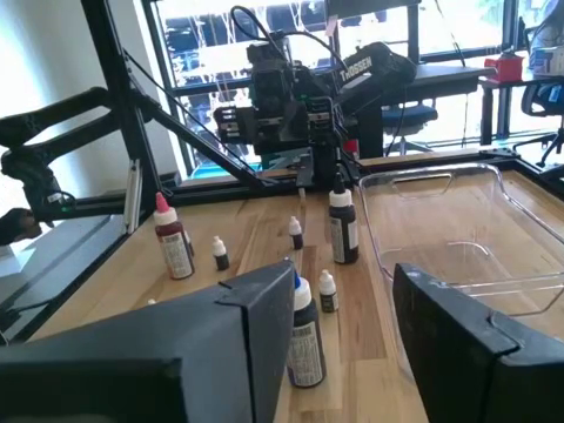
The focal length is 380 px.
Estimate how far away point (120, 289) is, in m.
0.515
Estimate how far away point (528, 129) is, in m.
3.368
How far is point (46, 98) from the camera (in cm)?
288.1
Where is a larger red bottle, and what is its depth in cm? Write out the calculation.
Location: (170, 233)
Endpoints: (157, 193), (185, 278)
Span in pixels = sqrt((185 - 157)^2 + (278 - 193)^2) = 89 px
Physical span: about 11.9 cm
Distance = focal length * physical span / span in pixels = 380 * 11.9 / 89 = 50.8 cm
